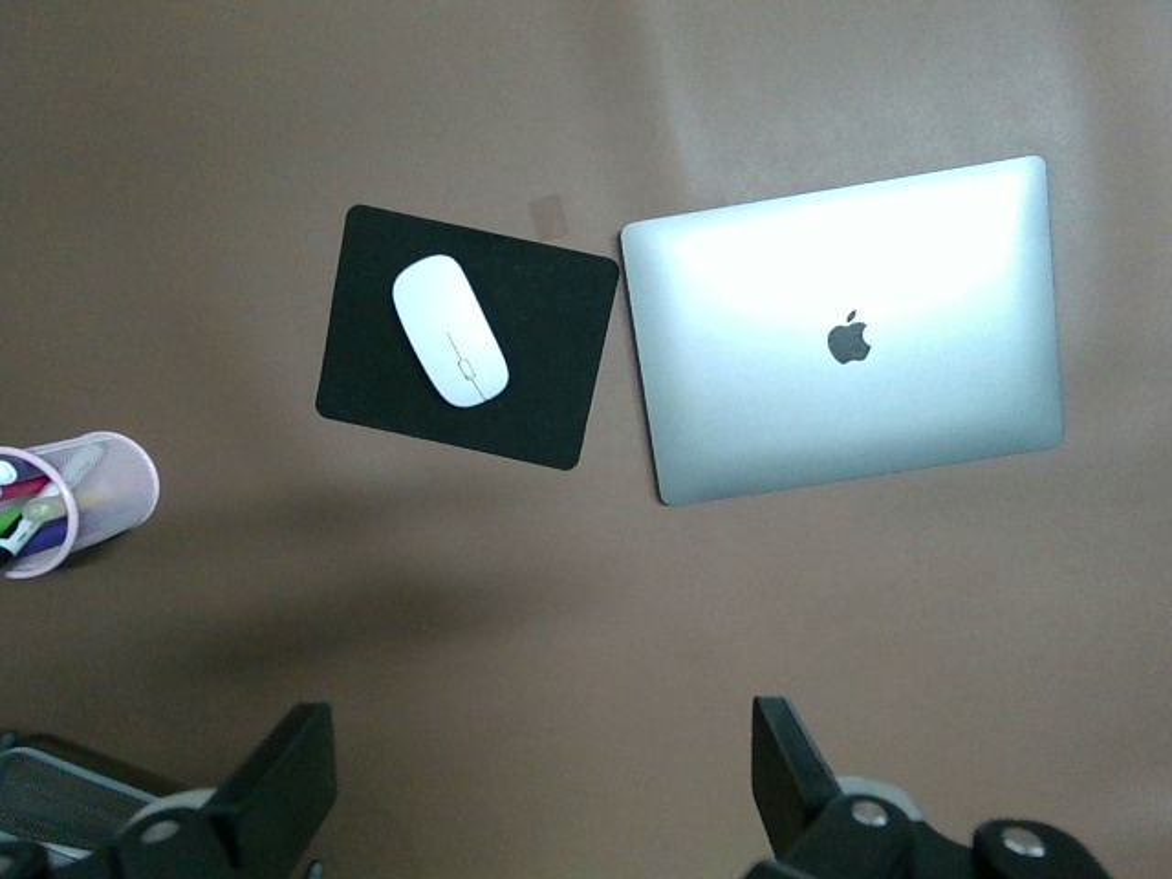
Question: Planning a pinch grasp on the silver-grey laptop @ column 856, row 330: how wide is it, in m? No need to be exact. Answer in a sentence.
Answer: The silver-grey laptop @ column 856, row 330 is approximately 0.21 m in width.

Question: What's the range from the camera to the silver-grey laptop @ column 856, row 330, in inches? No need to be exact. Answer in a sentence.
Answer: In camera coordinates, the silver-grey laptop @ column 856, row 330 has a depth of 20 in.

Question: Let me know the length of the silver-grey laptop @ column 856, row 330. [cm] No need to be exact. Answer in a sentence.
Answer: The physical length of the silver-grey laptop @ column 856, row 330 comes to roughly 30 cm.

